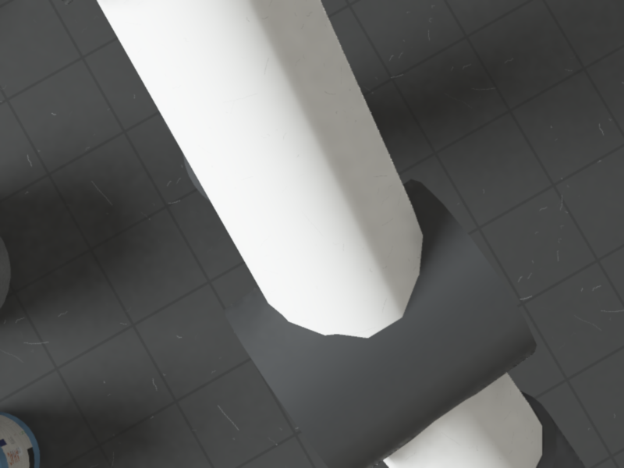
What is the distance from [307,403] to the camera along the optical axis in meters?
0.33

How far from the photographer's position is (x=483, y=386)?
0.36m

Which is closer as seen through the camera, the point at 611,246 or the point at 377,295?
the point at 377,295

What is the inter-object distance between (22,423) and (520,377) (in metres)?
0.31

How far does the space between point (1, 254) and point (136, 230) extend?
8.4cm

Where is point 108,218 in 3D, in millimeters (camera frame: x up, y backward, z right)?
(10, -775, -129)

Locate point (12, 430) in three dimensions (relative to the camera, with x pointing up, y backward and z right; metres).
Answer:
(-0.117, -0.731, -0.179)

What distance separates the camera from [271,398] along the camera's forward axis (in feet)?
2.52

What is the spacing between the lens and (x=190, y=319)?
771 mm

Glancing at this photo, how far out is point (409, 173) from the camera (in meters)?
0.78

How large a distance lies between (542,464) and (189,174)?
15.69 inches

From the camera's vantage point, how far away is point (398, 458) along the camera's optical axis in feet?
1.23

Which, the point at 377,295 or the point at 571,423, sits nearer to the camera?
the point at 377,295

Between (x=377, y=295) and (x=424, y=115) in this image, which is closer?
(x=377, y=295)

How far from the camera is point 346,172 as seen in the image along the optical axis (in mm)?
309

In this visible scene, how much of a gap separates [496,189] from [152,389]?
25.1 centimetres

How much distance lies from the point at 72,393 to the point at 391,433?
1.506 feet

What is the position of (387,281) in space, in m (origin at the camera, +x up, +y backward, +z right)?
(-0.013, -0.328, 0.020)

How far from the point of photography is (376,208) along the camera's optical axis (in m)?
0.32

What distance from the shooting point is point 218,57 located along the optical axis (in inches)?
11.11
